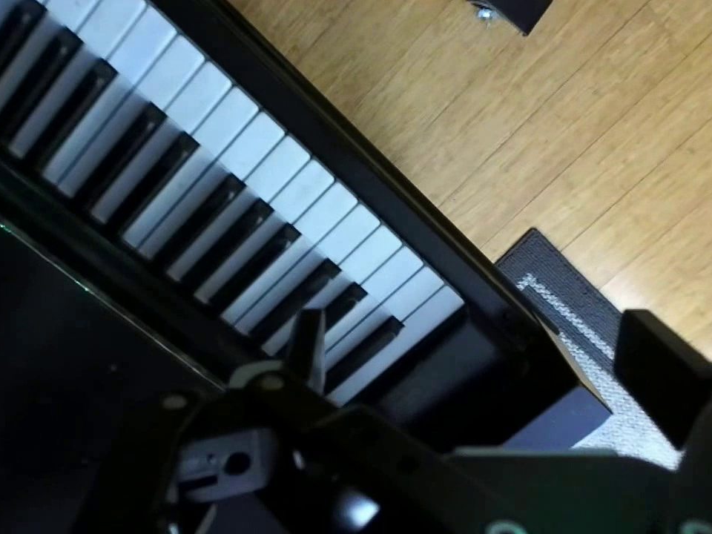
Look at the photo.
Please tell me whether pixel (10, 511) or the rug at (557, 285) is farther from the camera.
rug at (557, 285)

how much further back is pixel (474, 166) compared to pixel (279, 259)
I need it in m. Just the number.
0.795

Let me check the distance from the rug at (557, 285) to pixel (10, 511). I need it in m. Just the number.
1.193

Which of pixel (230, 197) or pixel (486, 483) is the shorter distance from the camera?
pixel (486, 483)

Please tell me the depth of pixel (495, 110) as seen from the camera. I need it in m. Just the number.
1.173

